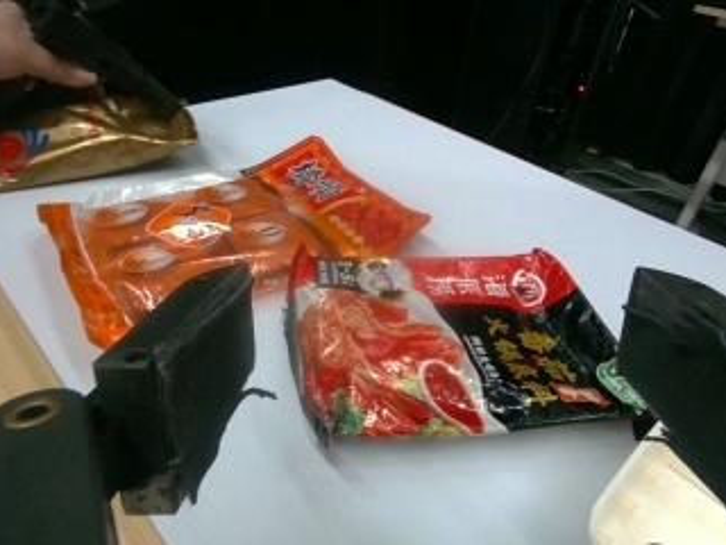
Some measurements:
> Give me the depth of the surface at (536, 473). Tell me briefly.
Looking through the camera, the surface at (536, 473) is about 251 millimetres away.
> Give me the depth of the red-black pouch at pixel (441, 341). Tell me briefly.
Looking through the camera, the red-black pouch at pixel (441, 341) is about 290 millimetres away.
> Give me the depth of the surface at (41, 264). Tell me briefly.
Looking through the camera, the surface at (41, 264) is about 356 millimetres away.
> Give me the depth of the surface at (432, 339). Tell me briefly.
Looking through the camera, the surface at (432, 339) is about 292 millimetres away.
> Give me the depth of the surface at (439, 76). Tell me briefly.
Looking through the camera, the surface at (439, 76) is about 1526 millimetres away.
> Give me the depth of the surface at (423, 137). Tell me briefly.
Looking through the camera, the surface at (423, 137) is about 597 millimetres away.
